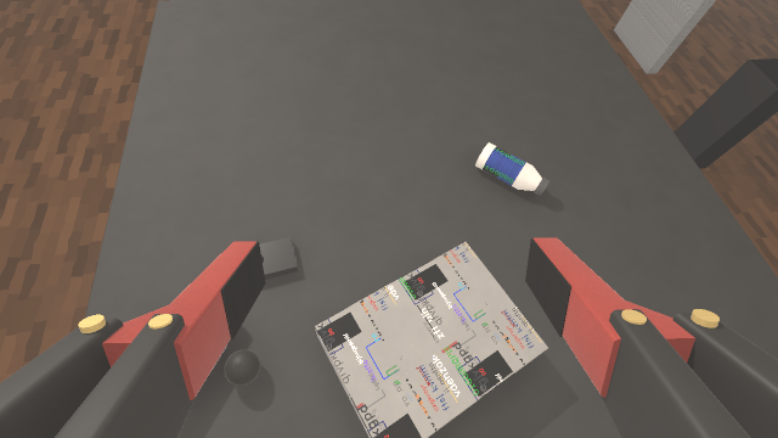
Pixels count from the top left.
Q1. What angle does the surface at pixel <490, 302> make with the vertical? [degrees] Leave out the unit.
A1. 90

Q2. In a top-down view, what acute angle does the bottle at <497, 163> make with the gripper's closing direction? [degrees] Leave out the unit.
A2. 35

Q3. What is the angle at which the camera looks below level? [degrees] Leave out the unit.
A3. 59

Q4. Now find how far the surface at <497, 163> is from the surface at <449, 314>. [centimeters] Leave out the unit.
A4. 30

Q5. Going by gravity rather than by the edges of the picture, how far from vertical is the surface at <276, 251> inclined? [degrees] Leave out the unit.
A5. 90

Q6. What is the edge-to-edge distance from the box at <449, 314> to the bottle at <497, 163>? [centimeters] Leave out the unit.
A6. 17

